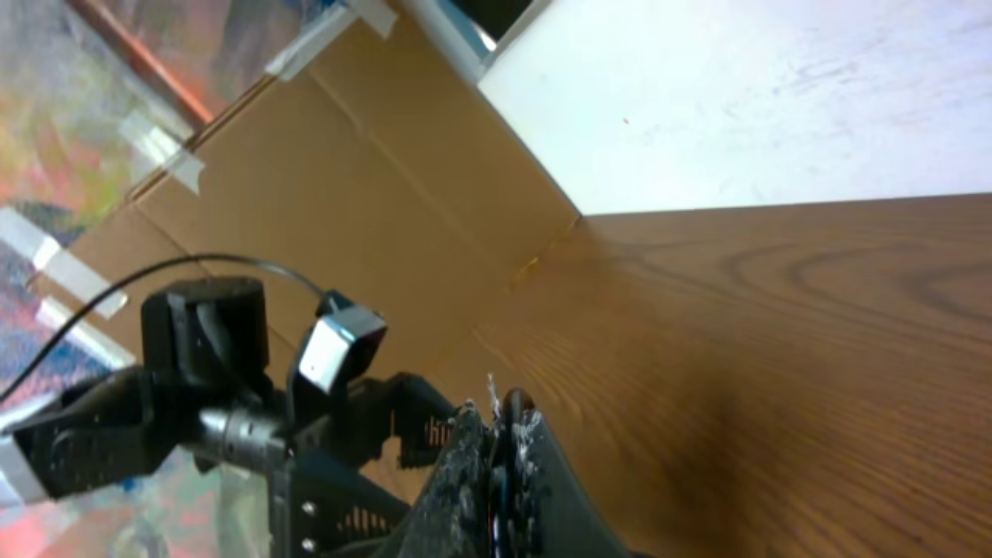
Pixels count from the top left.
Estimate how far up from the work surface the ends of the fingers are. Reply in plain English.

I'd estimate 27.3 cm.

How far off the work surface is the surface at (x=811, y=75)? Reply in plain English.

Its height is 14.3 cm.

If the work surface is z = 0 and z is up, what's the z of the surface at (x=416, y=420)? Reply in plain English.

Its height is 19.1 cm.

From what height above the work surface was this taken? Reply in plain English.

The camera is at 32.2 cm.

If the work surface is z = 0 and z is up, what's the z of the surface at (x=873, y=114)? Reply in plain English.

Its height is 9.1 cm.

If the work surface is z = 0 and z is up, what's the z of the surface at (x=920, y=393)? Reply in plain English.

Its height is 0.0 cm.

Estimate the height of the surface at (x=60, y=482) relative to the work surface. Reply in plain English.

Its height is 32.4 cm.

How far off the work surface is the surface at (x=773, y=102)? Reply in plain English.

Its height is 12.8 cm.

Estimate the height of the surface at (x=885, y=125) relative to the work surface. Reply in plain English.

It's 7.8 cm up.

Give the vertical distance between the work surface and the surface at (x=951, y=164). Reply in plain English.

It's 3.1 cm up.

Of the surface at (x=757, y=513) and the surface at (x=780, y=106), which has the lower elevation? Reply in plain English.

The surface at (x=757, y=513) is lower.

